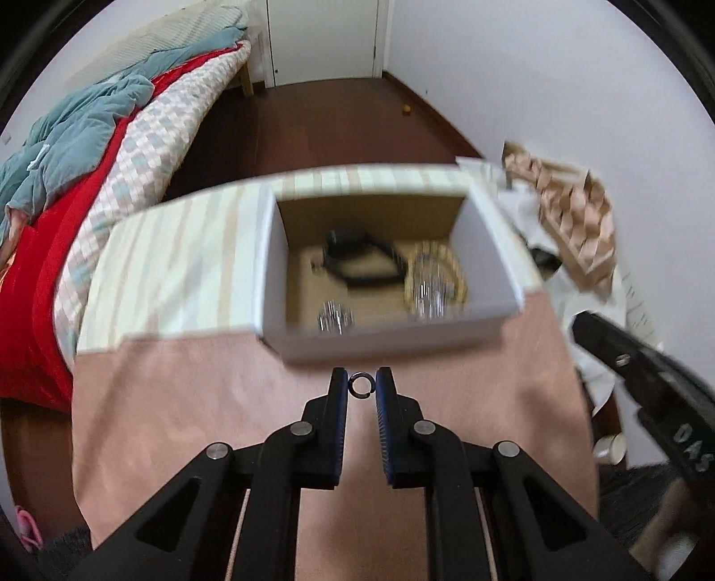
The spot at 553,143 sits 61.3 cm from the camera.
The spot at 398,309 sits 24.3 cm from the camera.
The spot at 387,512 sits 16.4 cm from the camera.
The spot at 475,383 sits 21.4 cm from the camera.
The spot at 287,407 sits 20.0 cm from the camera.
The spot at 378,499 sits 16.9 cm from the camera.
